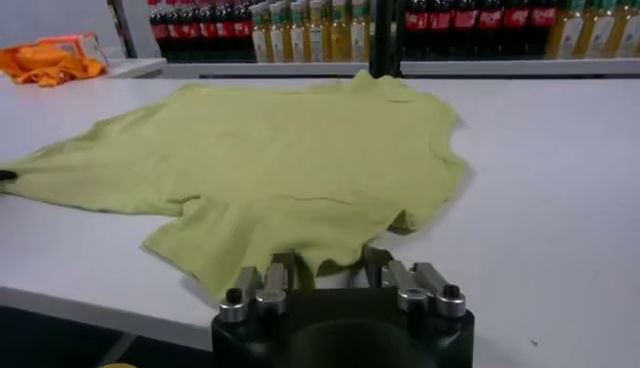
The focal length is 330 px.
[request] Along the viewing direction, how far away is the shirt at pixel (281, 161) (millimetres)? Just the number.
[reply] 370
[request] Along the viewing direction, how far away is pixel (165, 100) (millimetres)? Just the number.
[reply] 596
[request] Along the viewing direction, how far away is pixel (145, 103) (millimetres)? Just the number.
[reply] 622
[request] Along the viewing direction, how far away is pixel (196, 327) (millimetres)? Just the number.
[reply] 201
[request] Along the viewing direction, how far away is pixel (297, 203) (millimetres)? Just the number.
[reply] 288
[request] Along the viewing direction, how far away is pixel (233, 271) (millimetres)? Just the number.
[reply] 229
